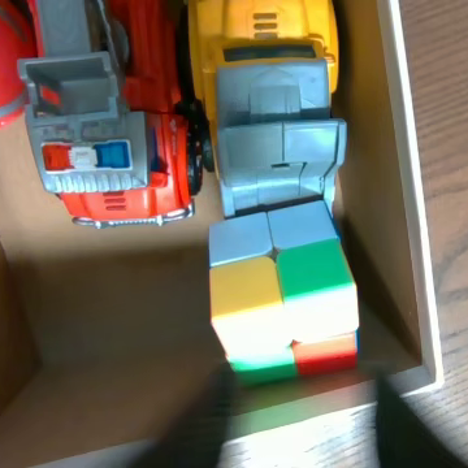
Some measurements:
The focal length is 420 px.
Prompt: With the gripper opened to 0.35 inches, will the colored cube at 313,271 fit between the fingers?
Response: No.

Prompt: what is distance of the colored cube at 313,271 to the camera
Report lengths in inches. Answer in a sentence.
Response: From the lens, the colored cube at 313,271 is about 5.3 inches away.

